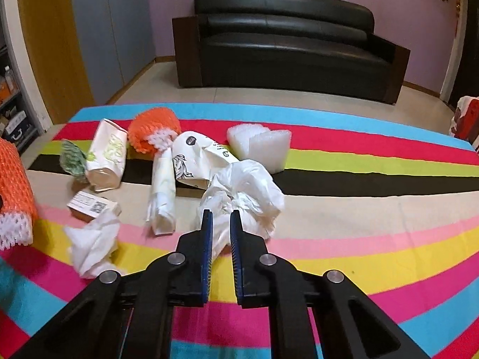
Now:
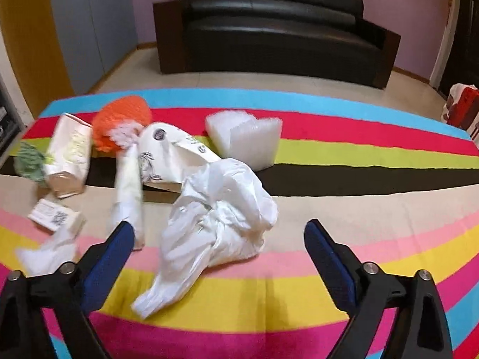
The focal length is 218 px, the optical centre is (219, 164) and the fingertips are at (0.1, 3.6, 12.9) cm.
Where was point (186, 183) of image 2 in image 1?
[213, 178]
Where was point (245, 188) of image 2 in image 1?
[259, 181]
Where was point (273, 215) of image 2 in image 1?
[281, 203]
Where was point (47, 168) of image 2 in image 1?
[89, 164]
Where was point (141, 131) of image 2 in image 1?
[175, 137]
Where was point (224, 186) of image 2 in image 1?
[243, 180]
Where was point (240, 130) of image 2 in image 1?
[256, 139]
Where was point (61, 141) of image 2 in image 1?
[101, 142]
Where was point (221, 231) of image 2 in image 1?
[241, 215]
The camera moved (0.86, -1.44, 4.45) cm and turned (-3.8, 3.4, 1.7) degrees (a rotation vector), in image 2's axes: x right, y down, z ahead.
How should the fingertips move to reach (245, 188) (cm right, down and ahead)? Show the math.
Same point in image 1: (259, 181)
Lens distortion: small
Without the rotation = (259, 181) rotated by (3.8, -3.4, -1.7) degrees = (246, 165)
Disparity in y = 165 - 188 = -23 px
Pixels from centre = 165 - 164 = 1 px
Depth = (focal length × move down - pixels from centre × move ahead) / disparity = (218 × (-1.44) - 1 × 4.45) / (-23) = (-313.92 - 4.45) / (-23) = -318.37 / (-23) = 13.8 cm
Right of the camera = (x - centre x) × depth / focal length = (245 - 219) × 13.8 / 218 = 1.6 cm
Down from the camera = (y - centre y) × depth / focal length = (188 - 164) × 13.8 / 218 = 1.5 cm
Offset = (right, down, depth) - fingertips = (1.6, 1.5, 13.8) - (0.1, 3.6, 12.9) = (1.5, -2.1, 0.9) cm
Between the fingers? maybe
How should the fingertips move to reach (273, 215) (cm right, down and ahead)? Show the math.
Same point in image 1: (281, 203)
Lens distortion: small
Without the rotation = (281, 203) rotated by (3.8, -3.4, -1.7) degrees = (268, 186)
Disparity in y = 186 - 215 = -29 px
Pixels from centre = 186 - 164 = 22 px
Depth = (focal length × move down - pixels from centre × move ahead) / disparity = (218 × (-1.44) - 22 × 4.45) / (-29) = (-313.92 - 97.9) / (-29) = -411.82 / (-29) = 14.2 cm
Right of the camera ≈ 3.7 cm
Down from the camera ≈ 3.5 cm
Offset = (right, down, depth) - fingertips = (3.7, 3.5, 14.2) - (0.1, 3.6, 12.9) = (3.6, -0.1, 1.3) cm
Between the fingers? maybe
